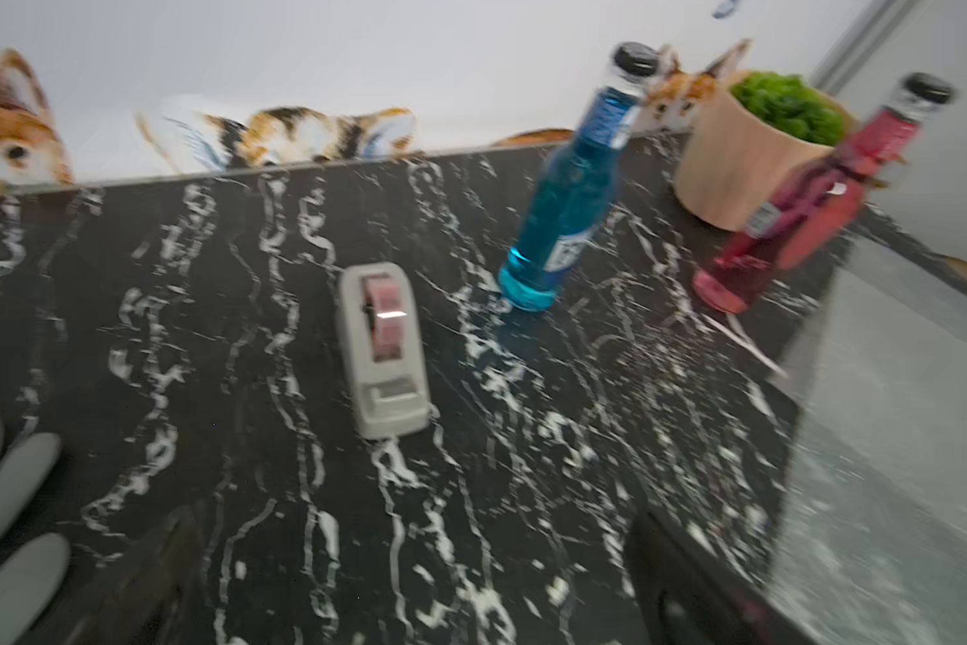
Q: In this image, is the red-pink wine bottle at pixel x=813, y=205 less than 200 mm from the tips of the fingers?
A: No.
